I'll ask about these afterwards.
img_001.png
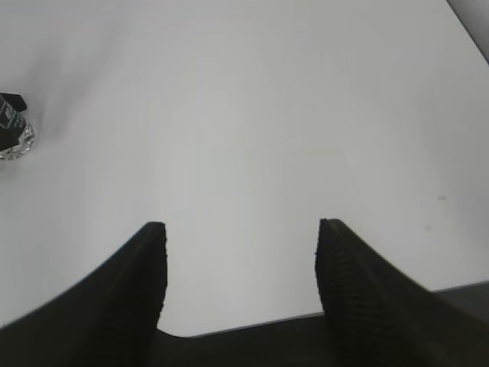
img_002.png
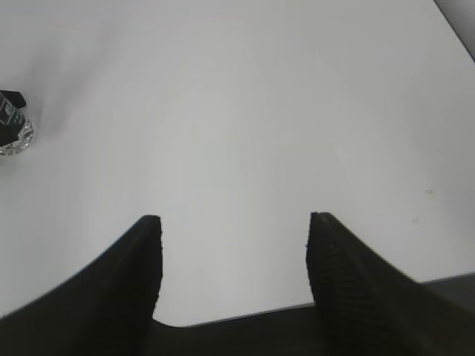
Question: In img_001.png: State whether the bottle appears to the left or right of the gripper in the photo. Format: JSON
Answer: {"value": "left"}

